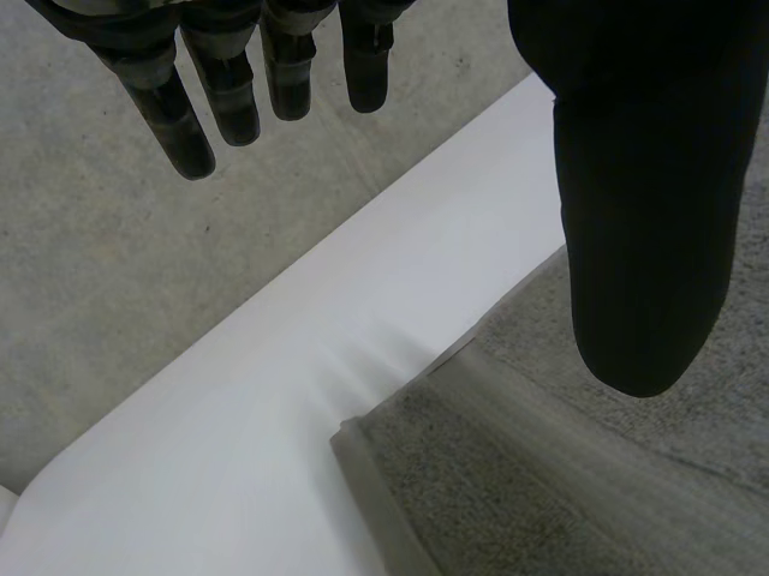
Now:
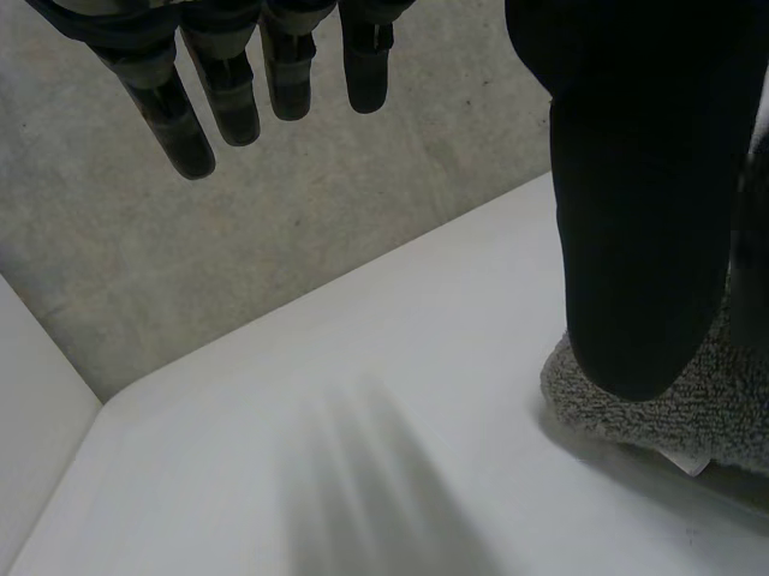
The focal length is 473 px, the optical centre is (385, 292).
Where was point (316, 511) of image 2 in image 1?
out of view
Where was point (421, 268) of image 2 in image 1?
[361, 251]
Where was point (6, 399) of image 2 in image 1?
out of view
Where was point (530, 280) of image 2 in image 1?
[492, 241]
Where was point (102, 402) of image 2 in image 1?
[17, 494]
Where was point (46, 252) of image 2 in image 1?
out of view
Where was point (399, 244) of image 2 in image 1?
[331, 228]
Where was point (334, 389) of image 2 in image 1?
[287, 428]
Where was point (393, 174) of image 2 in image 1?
[307, 150]
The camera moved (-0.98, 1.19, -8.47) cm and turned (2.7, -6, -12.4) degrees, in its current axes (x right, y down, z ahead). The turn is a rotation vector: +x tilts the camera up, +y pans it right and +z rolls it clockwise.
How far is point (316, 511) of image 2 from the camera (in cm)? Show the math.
Match in image 1: out of view, so can't triangulate
Depth: about 28.9 cm
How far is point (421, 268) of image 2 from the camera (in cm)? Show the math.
Match in image 1: (361, 251)
Lens distortion: small
Corrected for the turn = (361, 251) rotated by (-2.7, 6, 12.4) degrees = (417, 274)
Parallax in y = 274 - 268 = 6 px, too small to triangulate
Depth: about 60.3 cm
